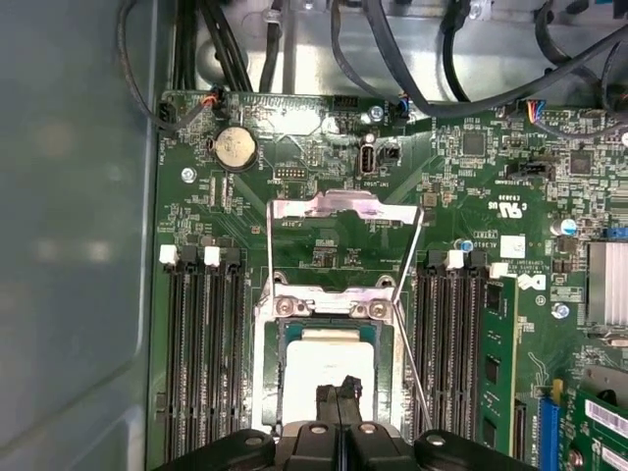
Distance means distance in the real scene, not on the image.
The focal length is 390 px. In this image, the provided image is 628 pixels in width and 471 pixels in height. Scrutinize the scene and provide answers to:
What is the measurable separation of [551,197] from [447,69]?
0.290ft

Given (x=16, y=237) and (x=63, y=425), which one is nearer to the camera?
(x=16, y=237)

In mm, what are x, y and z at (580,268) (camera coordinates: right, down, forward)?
(142, 15, 204)

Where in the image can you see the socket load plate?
[343, 208]

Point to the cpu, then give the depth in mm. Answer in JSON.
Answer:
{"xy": [314, 358], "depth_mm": 191}

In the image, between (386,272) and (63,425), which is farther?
(386,272)

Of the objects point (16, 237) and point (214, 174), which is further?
point (214, 174)

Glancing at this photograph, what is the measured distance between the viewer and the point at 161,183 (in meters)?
0.197

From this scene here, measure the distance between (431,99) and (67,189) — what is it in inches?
7.24

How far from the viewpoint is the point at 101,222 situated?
0.150m

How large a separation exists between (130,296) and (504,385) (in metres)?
0.175

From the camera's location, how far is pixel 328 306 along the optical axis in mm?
194

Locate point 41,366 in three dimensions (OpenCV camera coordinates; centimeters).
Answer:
(-8.3, 3.8, 11.8)

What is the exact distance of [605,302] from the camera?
0.193 m

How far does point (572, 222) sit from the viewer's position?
0.195m

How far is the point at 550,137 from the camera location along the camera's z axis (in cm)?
20.4

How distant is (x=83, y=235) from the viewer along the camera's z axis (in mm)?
138

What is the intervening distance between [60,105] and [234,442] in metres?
0.113

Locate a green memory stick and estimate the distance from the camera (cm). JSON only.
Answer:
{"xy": [499, 364], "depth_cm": 17.8}

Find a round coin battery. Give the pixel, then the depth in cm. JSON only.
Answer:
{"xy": [236, 147], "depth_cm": 19.4}

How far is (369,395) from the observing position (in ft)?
0.624

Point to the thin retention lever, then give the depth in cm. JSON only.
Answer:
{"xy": [410, 357], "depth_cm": 19.8}
